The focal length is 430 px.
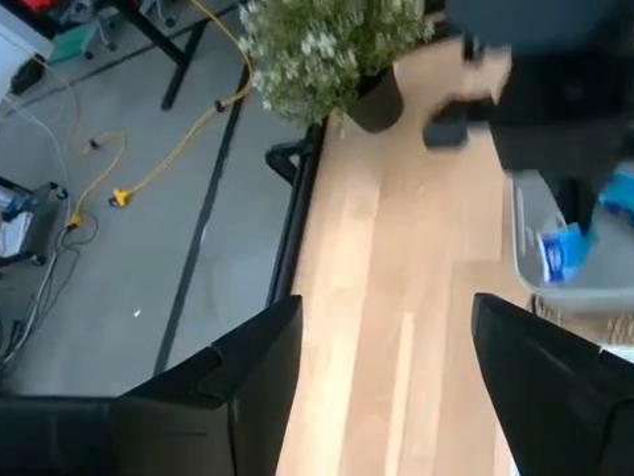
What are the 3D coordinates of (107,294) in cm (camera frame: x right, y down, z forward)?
(-112.4, 30.3, 234.2)

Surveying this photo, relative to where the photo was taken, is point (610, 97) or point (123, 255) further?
point (123, 255)

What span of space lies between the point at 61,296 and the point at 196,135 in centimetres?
124.2

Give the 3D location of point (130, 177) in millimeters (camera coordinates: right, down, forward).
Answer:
(-1189, -383, 2783)

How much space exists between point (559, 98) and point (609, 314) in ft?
0.565

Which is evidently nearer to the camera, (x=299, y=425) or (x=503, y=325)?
(x=503, y=325)

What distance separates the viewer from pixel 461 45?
0.552 meters

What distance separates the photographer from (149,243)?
7.670ft

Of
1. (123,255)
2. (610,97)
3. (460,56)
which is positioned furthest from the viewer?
(123,255)

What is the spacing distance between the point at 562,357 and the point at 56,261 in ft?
10.605

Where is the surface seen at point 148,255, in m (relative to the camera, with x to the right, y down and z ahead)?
(-0.886, 0.095, 2.295)

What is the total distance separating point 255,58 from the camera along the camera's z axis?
474 mm

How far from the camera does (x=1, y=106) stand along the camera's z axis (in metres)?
4.628

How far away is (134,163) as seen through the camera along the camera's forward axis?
283.3 centimetres

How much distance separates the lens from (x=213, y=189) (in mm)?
2240

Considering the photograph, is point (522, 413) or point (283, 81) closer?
point (522, 413)

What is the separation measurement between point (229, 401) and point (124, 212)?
2.806m

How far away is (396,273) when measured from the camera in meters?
0.463

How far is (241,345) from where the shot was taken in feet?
0.251

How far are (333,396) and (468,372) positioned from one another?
0.141 m

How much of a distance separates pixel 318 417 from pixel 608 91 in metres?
0.380

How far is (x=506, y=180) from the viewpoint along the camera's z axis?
17.29 inches

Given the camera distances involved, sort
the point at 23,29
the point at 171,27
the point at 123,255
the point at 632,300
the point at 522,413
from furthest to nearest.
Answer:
the point at 23,29
the point at 171,27
the point at 123,255
the point at 632,300
the point at 522,413
